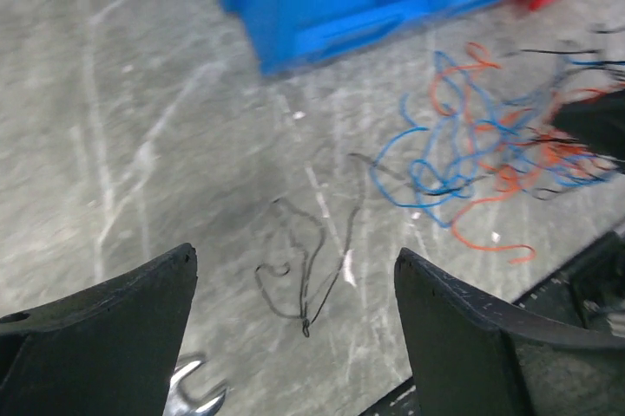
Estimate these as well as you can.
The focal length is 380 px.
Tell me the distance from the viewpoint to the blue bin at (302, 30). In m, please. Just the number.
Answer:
0.248
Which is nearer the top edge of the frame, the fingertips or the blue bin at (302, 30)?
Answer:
the blue bin at (302, 30)
